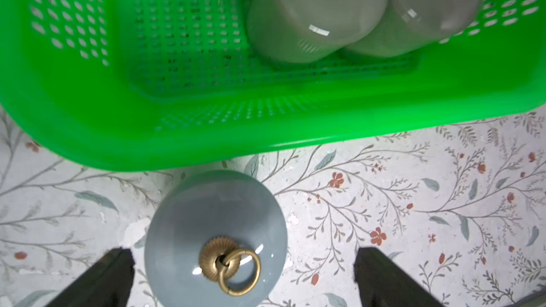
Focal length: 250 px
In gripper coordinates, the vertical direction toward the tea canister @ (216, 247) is down.
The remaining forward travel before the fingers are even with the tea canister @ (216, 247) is 0.9 inches.
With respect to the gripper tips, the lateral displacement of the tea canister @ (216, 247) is 0.7 inches to the left.
